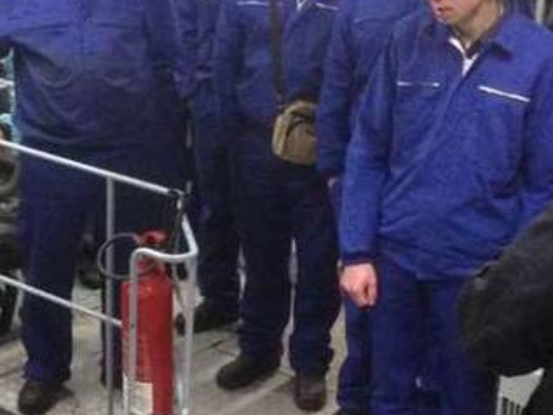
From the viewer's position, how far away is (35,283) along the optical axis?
168 inches

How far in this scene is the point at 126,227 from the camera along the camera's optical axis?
14.2 feet

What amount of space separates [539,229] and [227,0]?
2.49 meters

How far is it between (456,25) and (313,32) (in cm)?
90

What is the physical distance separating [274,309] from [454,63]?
59.4 inches

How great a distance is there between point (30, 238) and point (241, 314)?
819mm

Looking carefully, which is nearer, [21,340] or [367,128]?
[367,128]

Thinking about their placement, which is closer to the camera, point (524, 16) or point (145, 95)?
point (524, 16)

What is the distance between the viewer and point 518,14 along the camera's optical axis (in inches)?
129

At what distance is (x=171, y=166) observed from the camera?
4.48 meters

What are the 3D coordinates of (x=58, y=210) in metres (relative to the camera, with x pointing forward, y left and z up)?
(4.15, 0.68, -0.01)

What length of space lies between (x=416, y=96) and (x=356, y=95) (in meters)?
0.46

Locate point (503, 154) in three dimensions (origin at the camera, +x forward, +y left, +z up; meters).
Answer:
(3.21, -0.53, 0.12)

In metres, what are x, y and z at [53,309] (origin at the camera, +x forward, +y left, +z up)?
(4.26, 0.72, -0.33)

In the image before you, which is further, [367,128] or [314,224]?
[314,224]

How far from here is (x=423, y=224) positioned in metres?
3.28

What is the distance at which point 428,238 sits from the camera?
3283mm

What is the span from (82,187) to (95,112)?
235 millimetres

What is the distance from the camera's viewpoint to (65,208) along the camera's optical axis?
4.15 metres

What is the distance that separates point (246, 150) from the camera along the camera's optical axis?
4.36 m

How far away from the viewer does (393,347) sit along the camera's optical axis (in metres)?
3.45
